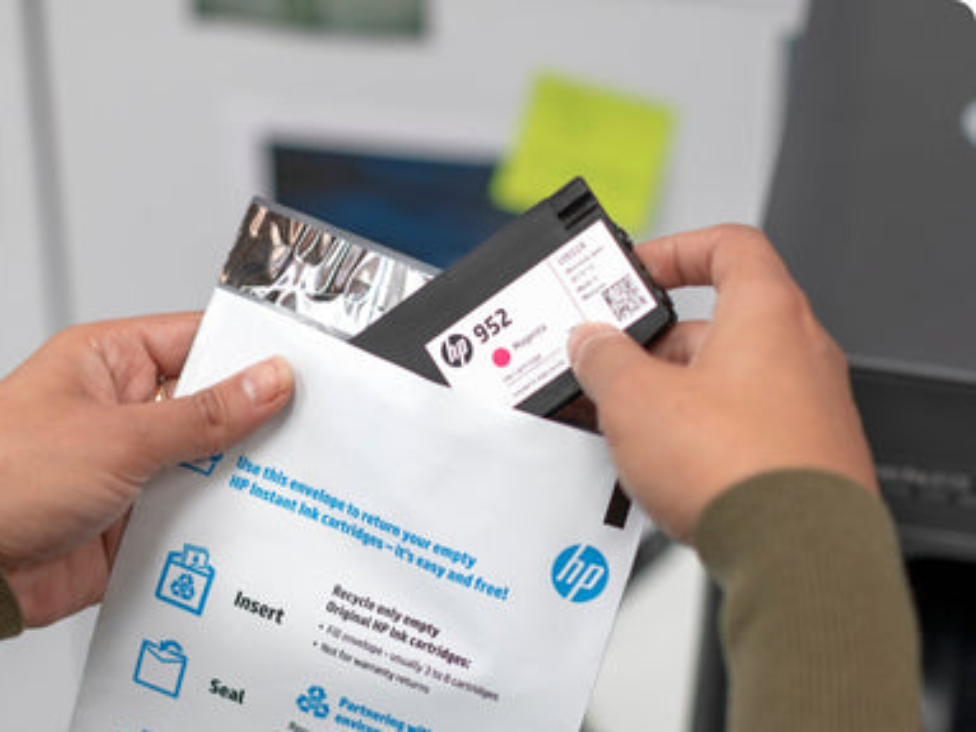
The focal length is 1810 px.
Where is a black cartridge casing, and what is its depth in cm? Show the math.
Location: (498, 276)
Endpoints: (358, 345), (630, 243)
Apparent span = √((630 - 358)² + (345 - 243)²) = 290 px
Physical span ≈ 10.2 cm
Distance from the camera = focal length · physical span / apparent span = 1810 · 10.2 / 290 = 63.7 cm
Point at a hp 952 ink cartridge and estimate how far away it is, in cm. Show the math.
Location: (523, 304)
Endpoints: (383, 358), (635, 256)
Apparent span = √((635 - 383)² + (358 - 256)²) = 272 px
Physical span ≈ 9.5 cm
Distance from the camera = focal length · physical span / apparent span = 1810 · 9.5 / 272 = 63.2 cm
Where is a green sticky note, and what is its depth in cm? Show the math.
Location: (587, 149)
Endpoints: (516, 146), (666, 151)
Apparent span = √((666 - 516)² + (151 - 146)²) = 150 px
Physical span ≈ 7.8 cm
Distance from the camera = focal length · physical span / apparent span = 1810 · 7.8 / 150 = 94.1 cm
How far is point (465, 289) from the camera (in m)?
0.632
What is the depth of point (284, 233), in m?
0.644
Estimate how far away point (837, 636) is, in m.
0.536
